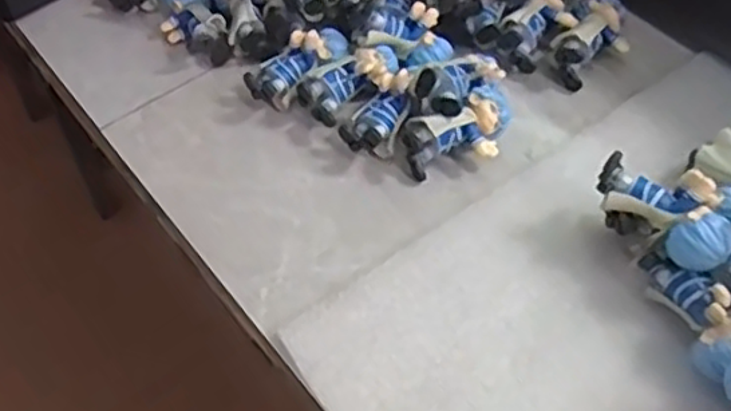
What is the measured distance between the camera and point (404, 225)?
402 millimetres

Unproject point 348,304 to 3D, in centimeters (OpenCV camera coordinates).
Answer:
(-0.8, 4.7, 37.0)

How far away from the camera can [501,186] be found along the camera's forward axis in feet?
1.36

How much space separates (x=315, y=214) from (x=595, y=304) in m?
0.14

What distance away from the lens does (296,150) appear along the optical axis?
1.407 feet

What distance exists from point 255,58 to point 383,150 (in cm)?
10.5

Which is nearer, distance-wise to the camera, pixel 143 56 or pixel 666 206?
pixel 666 206

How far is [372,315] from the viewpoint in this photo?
36.8 centimetres

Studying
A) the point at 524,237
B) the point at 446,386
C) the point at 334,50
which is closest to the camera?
the point at 446,386

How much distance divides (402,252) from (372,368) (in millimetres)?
65

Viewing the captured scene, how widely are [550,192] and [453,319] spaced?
0.09m

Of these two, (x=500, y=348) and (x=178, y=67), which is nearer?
(x=500, y=348)

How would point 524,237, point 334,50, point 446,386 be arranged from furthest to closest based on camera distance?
point 334,50 > point 524,237 > point 446,386

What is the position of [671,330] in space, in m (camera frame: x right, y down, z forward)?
(0.140, 0.057, 0.373)

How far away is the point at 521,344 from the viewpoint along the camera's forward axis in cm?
36.3

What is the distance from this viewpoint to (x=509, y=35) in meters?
0.46

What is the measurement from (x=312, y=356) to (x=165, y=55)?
0.22 metres

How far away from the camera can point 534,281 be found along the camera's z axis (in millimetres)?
380

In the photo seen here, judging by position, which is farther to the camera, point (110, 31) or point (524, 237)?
point (110, 31)

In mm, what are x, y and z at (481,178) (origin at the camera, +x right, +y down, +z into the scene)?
(62, -14, 425)

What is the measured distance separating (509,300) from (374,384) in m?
0.08

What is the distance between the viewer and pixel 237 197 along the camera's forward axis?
0.41 metres

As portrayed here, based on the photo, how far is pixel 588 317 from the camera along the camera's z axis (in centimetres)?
37.3
